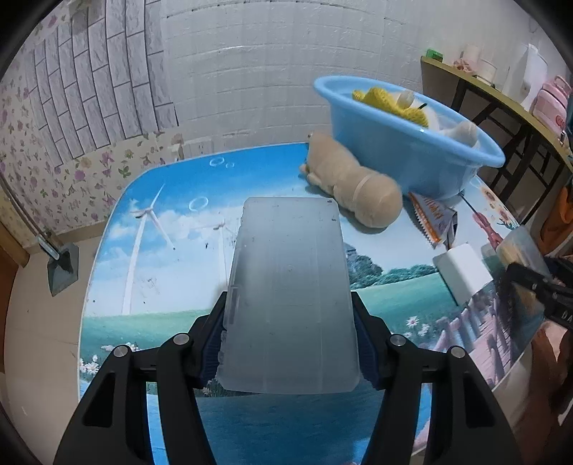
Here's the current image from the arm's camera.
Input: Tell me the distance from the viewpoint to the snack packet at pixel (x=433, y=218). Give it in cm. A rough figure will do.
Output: 17 cm from the camera.
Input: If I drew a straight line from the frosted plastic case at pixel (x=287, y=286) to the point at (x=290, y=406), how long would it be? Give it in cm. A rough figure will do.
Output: About 8 cm, straight-line.
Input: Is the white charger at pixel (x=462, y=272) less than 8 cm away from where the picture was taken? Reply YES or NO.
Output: NO
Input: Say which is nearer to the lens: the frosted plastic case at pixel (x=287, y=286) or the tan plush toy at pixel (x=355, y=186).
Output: The frosted plastic case, by the look of it.
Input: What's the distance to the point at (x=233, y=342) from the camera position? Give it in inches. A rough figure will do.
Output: Approximately 3 in.
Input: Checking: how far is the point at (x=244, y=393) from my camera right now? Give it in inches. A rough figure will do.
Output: Approximately 4 in.
